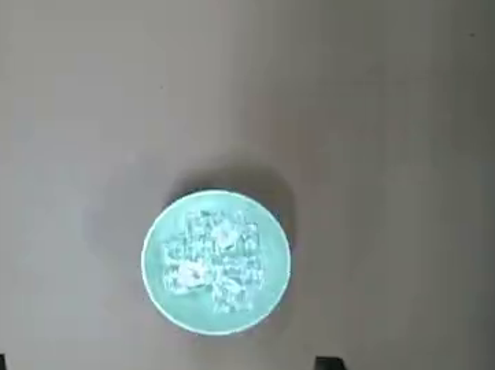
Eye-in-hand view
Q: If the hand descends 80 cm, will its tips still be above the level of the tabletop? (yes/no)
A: No.
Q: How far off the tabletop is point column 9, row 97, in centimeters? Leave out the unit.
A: 0.0
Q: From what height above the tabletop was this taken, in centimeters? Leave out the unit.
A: 51.7
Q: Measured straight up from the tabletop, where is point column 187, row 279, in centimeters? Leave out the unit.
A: 2.1
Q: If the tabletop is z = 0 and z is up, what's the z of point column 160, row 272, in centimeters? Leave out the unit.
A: 2.4
